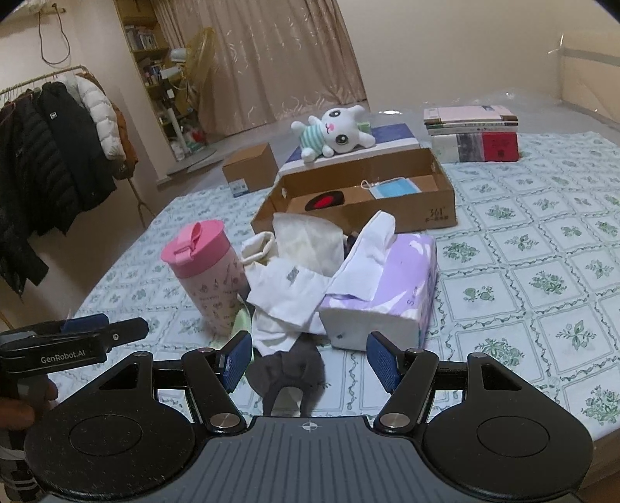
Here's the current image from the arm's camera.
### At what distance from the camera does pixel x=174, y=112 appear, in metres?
1.667m

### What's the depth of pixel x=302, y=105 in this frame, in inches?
80.1in

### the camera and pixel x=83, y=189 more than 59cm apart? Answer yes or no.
yes

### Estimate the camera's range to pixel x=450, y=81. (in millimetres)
1142mm

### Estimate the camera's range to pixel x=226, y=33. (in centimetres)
167.7cm

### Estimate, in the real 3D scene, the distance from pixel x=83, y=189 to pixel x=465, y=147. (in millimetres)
1341mm

